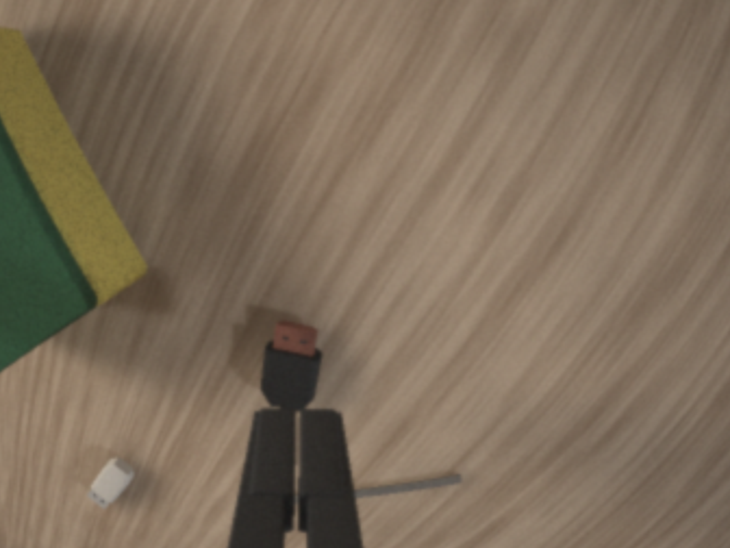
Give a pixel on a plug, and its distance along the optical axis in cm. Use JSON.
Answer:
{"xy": [292, 366], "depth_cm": 15.0}

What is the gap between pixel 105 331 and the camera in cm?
16.1

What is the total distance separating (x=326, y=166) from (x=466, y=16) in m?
0.065

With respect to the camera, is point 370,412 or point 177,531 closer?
point 370,412

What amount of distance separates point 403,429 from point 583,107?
0.130 metres

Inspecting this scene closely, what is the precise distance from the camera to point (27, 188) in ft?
0.346

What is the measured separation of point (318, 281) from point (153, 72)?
0.090 metres

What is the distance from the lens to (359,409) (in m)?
0.165

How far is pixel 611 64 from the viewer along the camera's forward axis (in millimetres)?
124

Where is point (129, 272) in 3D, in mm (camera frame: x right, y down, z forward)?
(-78, -1, 138)

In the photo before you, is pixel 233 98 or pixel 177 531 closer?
pixel 233 98

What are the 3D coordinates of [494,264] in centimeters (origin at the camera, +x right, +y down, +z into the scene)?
(4.2, -0.3, 14.6)

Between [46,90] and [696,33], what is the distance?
0.231 metres

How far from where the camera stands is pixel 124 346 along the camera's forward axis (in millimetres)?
163

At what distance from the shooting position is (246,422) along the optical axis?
0.558 feet

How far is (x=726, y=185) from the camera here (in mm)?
132

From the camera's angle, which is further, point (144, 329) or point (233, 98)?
point (144, 329)

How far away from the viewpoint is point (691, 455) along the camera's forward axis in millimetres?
167
